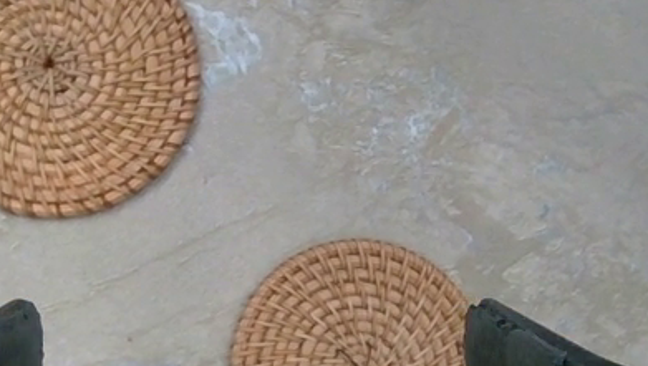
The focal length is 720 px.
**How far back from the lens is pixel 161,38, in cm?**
Close to 26.5 centimetres.

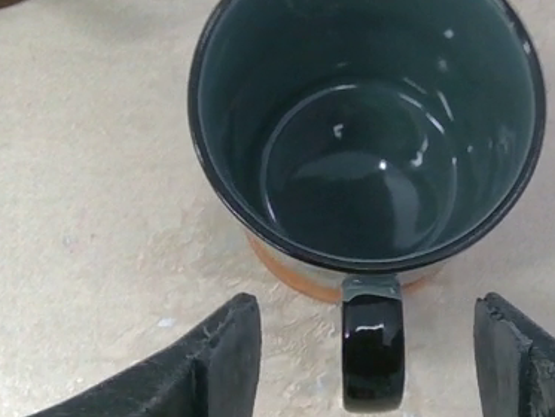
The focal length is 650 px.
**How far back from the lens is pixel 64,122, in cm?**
Close to 26.9 centimetres.

